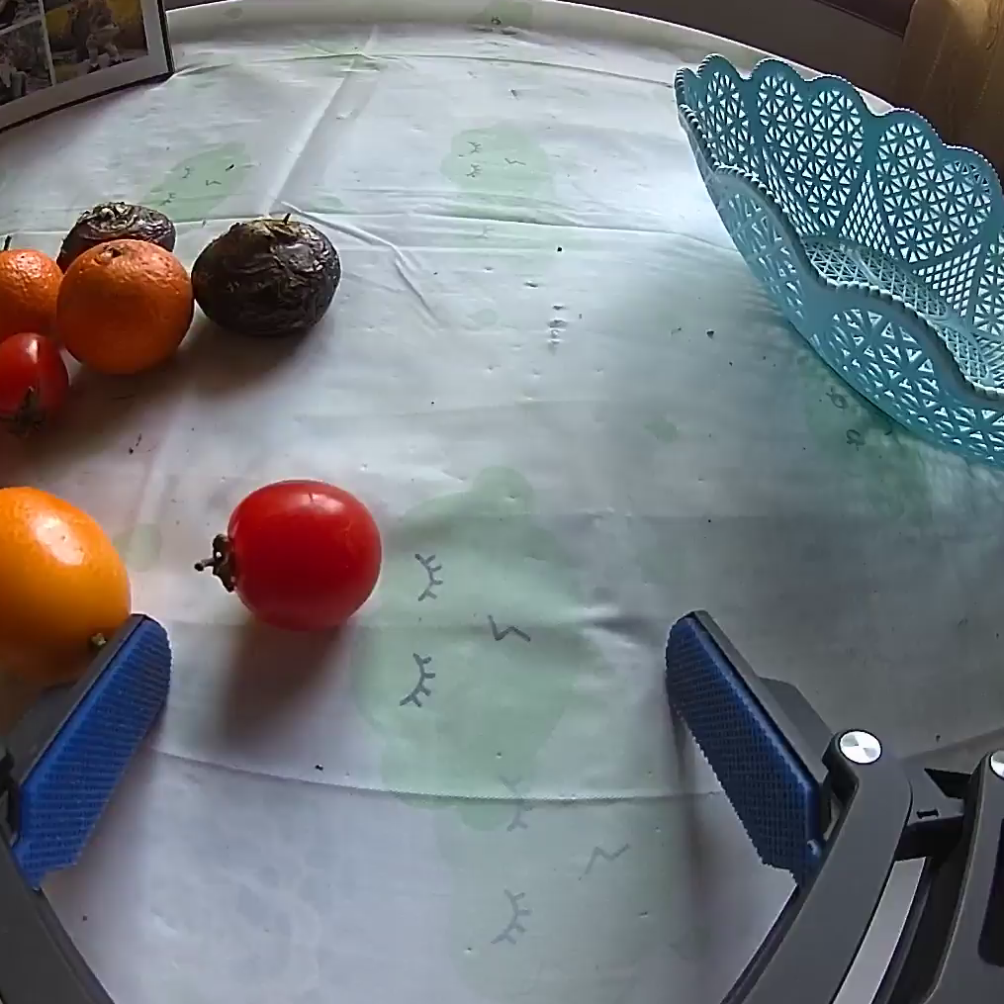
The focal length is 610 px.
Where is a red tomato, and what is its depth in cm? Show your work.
Pixel: (301, 545)
Endpoints: (239, 504), (363, 602)
Size in the image = sqrt((363 - 239)^2 + (602 - 504)^2) = 158 px
Physical size ≈ 2.8 cm
Depth = focal length * physical size / size in the image = 610 * 2.8 / 158 = 10.8 cm
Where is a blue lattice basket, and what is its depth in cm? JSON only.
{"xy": [840, 183], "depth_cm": 20.0}
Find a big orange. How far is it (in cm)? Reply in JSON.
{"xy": [32, 577], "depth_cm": 8.8}
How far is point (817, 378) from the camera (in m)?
0.154
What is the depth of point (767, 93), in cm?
18.9
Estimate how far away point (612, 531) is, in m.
0.126
